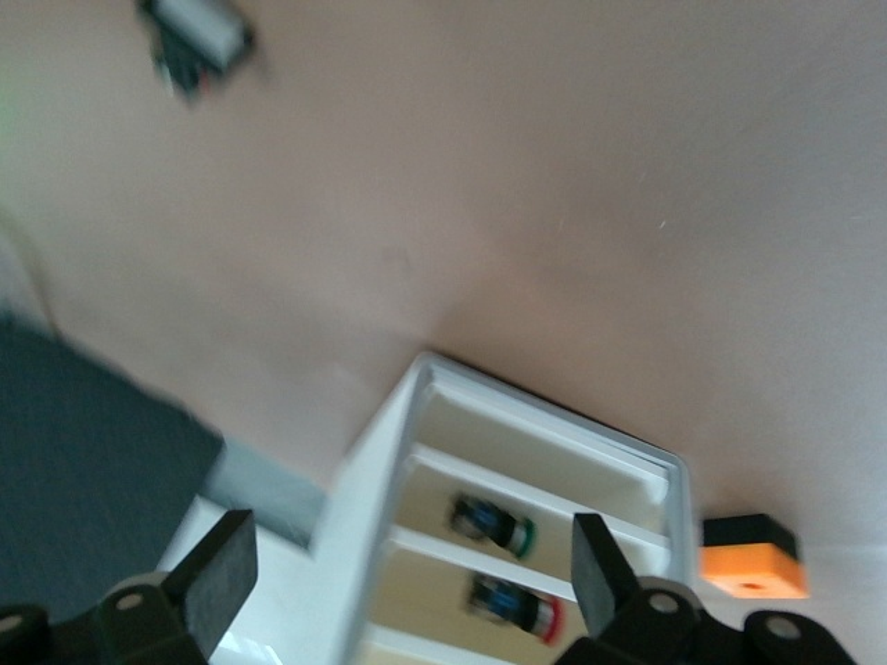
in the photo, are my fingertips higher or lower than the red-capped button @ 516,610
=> higher
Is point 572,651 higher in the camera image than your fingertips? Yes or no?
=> no
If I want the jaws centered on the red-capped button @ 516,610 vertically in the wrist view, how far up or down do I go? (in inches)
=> down: 7.3 in
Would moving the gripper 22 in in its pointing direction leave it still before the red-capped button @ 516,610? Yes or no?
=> no
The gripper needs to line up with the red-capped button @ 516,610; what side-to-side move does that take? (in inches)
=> right: 2.6 in
